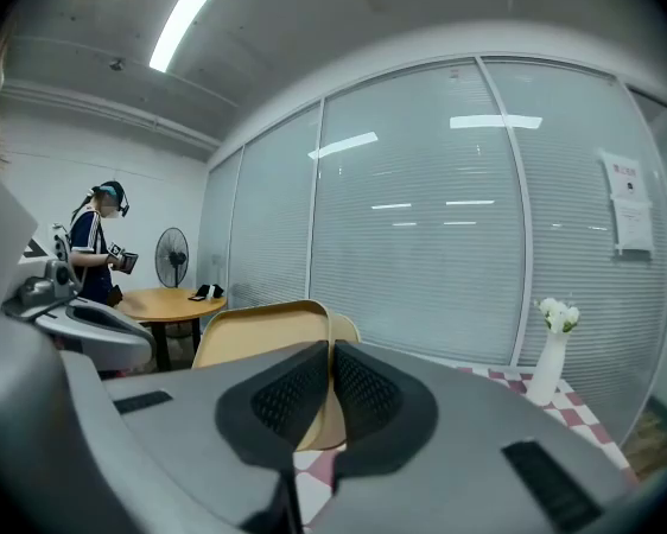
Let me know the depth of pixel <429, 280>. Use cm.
about 73.3 centimetres
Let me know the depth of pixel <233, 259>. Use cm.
about 163.3 centimetres
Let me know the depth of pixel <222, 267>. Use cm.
about 176.5 centimetres
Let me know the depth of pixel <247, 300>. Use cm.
about 147.8 centimetres
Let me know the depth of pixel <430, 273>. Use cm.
about 73.0 centimetres
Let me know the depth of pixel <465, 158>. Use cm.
about 61.6 centimetres
